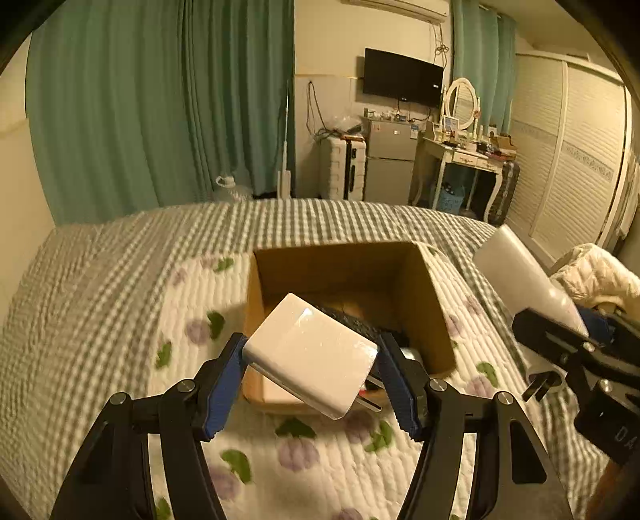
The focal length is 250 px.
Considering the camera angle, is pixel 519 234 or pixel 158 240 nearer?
pixel 158 240

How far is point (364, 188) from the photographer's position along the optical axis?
72.83 inches

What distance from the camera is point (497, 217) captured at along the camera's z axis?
1989 mm

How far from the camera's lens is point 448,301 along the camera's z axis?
15.05 inches

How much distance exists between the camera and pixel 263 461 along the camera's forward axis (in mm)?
206

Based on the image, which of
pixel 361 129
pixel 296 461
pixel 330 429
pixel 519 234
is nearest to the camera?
pixel 296 461

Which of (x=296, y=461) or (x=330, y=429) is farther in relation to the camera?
(x=330, y=429)

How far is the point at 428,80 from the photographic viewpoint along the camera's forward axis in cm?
156.5

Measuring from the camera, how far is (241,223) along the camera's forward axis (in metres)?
0.52

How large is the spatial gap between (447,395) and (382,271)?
30.1 centimetres

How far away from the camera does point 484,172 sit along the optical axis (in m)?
1.93

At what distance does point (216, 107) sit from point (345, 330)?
7.341 ft

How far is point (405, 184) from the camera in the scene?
6.140 ft

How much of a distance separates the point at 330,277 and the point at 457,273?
0.26 meters

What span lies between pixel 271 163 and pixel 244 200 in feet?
2.30

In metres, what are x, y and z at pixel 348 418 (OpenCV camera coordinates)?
(0.038, 0.198, 0.265)

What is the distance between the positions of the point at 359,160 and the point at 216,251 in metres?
1.49

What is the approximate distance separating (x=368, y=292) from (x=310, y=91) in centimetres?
193.7

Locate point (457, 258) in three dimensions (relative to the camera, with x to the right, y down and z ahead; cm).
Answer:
(28.3, -0.6, 45.5)

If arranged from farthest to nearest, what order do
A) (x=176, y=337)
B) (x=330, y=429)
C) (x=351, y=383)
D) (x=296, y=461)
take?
(x=176, y=337)
(x=330, y=429)
(x=296, y=461)
(x=351, y=383)

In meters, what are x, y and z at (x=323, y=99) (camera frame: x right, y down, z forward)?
(0.043, -1.322, 1.732)

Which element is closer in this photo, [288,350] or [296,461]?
[288,350]

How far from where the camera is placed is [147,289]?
34.1 centimetres
